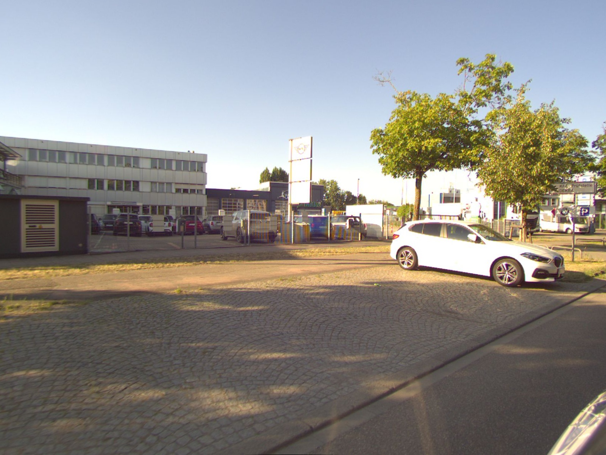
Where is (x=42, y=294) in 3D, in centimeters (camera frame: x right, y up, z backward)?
(-442, -109, -626)

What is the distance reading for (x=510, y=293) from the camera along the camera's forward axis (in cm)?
783

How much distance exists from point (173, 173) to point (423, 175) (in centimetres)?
4982

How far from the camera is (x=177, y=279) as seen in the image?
805 centimetres

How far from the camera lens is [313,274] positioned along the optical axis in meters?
9.29

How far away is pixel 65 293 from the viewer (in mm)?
6408

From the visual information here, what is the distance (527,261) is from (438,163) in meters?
12.7

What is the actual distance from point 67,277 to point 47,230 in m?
4.80

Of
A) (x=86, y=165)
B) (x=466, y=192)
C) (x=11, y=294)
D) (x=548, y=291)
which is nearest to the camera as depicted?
(x=11, y=294)

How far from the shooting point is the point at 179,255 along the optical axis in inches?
469

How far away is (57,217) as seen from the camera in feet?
37.9

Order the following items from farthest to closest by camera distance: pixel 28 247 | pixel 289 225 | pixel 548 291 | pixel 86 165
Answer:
pixel 86 165
pixel 289 225
pixel 28 247
pixel 548 291

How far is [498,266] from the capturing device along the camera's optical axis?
910 cm

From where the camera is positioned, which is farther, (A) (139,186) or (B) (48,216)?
(A) (139,186)

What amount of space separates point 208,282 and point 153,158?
5752 centimetres

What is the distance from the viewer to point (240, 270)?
965 centimetres

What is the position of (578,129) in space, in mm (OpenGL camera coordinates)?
(18572, 6320, -25792)

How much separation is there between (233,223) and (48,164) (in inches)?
1999

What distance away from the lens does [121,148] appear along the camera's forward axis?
57.0 m

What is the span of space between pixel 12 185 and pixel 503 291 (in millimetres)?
52003

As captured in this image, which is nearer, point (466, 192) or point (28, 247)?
point (28, 247)

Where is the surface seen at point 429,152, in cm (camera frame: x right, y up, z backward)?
(614, 348, -1845)
